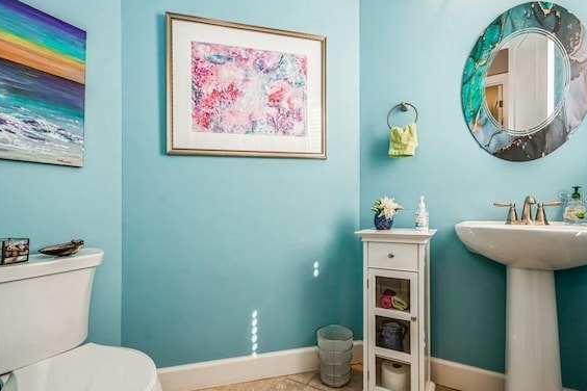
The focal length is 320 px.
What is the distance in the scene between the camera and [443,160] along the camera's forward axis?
170 cm

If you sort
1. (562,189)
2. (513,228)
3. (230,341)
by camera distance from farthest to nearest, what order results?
(230,341) → (562,189) → (513,228)

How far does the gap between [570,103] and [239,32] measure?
1628mm

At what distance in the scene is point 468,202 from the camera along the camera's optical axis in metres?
1.63

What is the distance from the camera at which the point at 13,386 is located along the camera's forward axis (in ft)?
3.01

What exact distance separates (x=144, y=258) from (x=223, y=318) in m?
0.52

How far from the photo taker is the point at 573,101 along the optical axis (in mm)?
1417

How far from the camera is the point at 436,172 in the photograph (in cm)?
172

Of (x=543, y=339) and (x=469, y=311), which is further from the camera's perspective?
(x=469, y=311)

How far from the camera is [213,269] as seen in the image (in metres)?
1.69

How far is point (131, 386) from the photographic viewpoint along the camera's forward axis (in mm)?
932

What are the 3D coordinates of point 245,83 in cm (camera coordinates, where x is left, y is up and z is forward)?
(26, 60, 172)

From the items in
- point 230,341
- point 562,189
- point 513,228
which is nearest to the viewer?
point 513,228

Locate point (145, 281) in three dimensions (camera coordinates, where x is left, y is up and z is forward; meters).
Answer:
(0.74, -0.43, 1.59)

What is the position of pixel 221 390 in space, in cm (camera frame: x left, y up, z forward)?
(37, -101, 164)

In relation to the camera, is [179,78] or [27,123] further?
[179,78]

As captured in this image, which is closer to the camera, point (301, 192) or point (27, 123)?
point (27, 123)

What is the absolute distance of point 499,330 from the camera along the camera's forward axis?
1574mm

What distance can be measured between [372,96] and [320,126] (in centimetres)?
38

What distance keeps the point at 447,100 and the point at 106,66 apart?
1.73 meters

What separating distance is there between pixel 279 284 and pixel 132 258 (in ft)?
2.54

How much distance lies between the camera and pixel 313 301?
1.86m

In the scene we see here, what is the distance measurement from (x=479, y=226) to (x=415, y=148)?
611 mm
